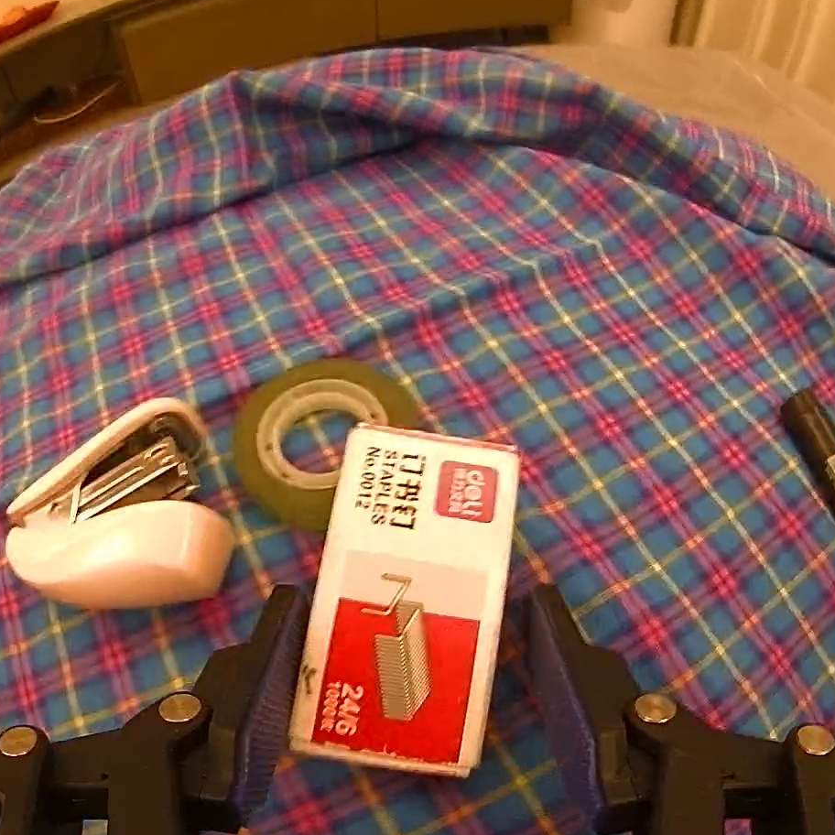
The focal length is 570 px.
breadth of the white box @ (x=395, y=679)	3.7cm
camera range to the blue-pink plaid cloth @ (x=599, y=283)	18.2cm
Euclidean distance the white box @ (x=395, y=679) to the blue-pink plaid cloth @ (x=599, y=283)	14.6cm
